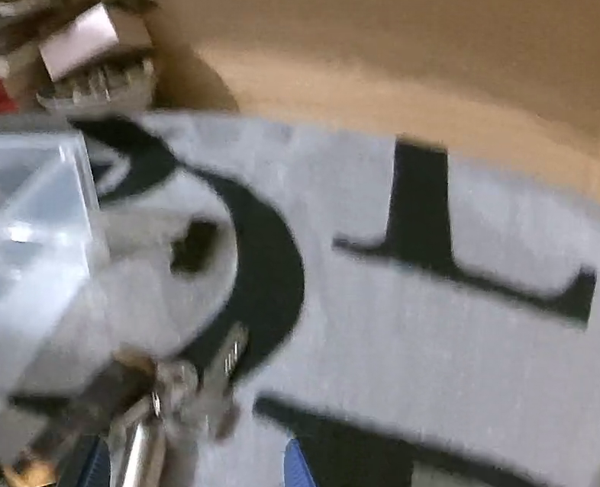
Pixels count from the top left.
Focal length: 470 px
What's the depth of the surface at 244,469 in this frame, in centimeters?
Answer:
16.4 cm
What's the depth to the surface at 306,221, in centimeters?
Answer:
28.5 cm
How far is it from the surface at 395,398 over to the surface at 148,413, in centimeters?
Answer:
10.6 cm
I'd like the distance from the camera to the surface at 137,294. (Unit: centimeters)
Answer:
23.0 cm
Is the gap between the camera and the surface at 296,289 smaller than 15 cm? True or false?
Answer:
false
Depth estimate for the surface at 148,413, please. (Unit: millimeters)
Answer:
175 mm
